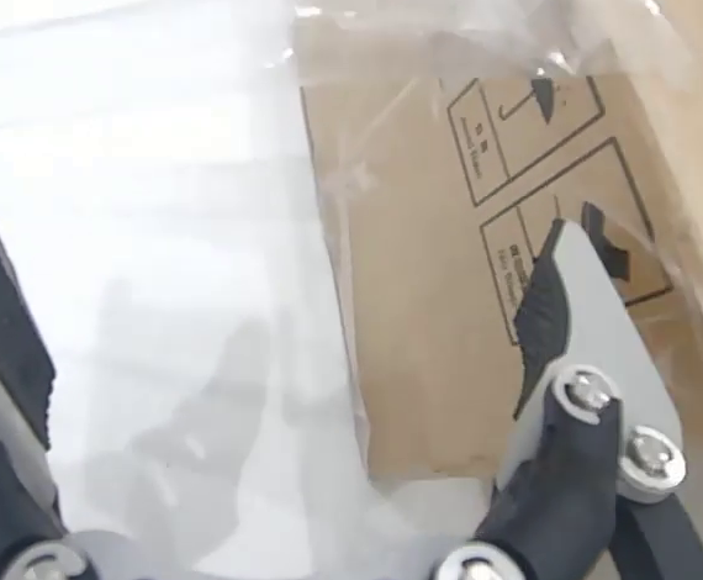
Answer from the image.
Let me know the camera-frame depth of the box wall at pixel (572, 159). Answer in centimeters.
Approximately 13.7 cm.
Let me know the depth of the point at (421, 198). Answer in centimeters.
Approximately 19.9 cm.
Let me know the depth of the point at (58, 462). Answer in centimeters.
Approximately 19.8 cm.
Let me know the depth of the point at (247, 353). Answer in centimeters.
Approximately 23.7 cm.
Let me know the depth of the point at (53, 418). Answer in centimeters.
Approximately 20.1 cm.
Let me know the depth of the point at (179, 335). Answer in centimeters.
Approximately 22.8 cm.
